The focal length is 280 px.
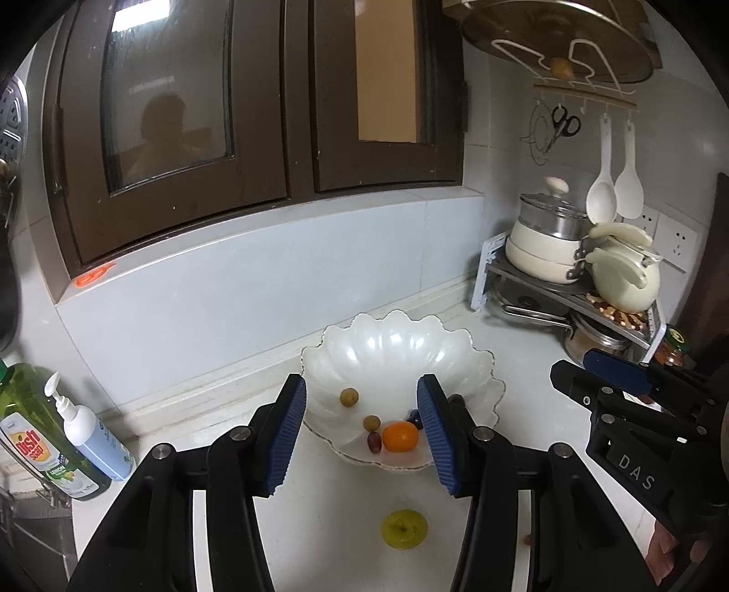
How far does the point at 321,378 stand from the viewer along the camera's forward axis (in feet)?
1.328

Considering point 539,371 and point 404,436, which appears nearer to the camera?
point 404,436

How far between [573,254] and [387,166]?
38.1 cm

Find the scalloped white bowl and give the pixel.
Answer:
(397,346)

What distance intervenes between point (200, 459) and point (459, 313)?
0.595 m

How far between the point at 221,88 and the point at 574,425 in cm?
72.7

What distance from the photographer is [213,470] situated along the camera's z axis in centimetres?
5.8

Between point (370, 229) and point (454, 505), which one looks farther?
point (370, 229)

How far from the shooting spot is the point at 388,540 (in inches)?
8.25

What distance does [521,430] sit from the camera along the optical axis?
1.117ft

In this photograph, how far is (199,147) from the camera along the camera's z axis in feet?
0.940

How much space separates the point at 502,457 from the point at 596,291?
0.551 m

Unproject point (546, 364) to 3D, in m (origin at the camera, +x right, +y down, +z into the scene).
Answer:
(0.356, 0.105, 0.448)

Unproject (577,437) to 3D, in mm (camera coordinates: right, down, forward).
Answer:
(337, 200, 306)

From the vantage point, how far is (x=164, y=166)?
10.66 inches

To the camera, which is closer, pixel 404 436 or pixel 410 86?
pixel 404 436

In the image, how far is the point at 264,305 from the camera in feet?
1.235

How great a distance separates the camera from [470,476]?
64 millimetres
